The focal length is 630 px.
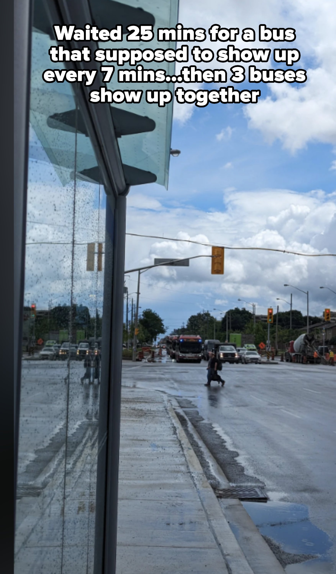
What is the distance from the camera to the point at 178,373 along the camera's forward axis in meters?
38.0

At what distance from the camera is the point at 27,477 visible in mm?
1427

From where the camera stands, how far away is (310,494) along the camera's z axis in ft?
28.0

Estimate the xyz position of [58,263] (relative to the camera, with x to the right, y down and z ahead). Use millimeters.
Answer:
(-306, -66, 1757)

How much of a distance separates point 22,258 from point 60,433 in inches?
31.3

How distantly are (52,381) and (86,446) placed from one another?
0.97 m

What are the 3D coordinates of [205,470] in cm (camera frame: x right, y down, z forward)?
(60, 292, 1005)

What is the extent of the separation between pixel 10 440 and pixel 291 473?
9.46 metres

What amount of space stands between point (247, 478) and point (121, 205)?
260 inches

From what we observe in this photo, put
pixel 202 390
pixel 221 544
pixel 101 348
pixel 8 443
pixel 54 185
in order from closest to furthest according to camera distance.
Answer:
pixel 8 443 < pixel 54 185 < pixel 101 348 < pixel 221 544 < pixel 202 390

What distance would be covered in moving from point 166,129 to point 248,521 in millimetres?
5086

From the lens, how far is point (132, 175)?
4.33m

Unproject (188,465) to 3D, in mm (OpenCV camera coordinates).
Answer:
(318, 2741, 9672)

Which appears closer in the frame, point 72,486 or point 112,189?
point 72,486

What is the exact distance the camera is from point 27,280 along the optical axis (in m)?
1.34

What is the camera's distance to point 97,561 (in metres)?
3.25

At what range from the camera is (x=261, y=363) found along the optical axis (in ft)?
201

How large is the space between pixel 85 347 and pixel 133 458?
26.2 feet

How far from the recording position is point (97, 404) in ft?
10.2

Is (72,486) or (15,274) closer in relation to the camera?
(15,274)

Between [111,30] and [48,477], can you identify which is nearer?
[48,477]

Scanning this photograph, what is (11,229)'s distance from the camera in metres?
1.11

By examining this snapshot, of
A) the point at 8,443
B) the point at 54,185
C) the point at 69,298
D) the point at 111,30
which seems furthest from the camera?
the point at 111,30
